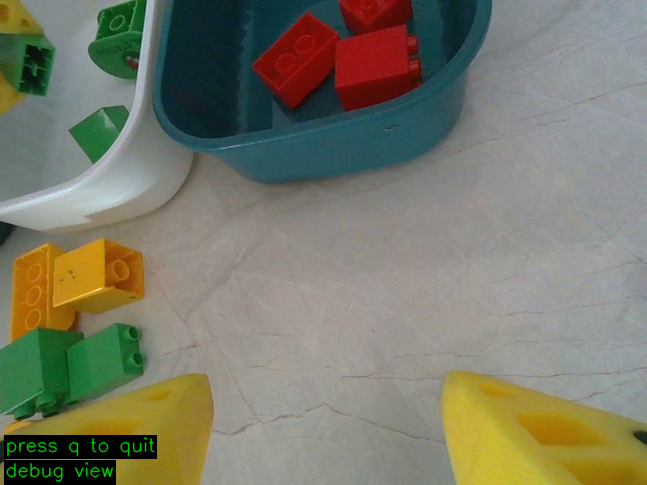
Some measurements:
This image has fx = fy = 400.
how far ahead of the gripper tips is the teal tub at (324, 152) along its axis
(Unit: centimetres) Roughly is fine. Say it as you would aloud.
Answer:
twelve centimetres
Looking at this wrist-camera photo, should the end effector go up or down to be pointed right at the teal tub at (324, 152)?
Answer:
up
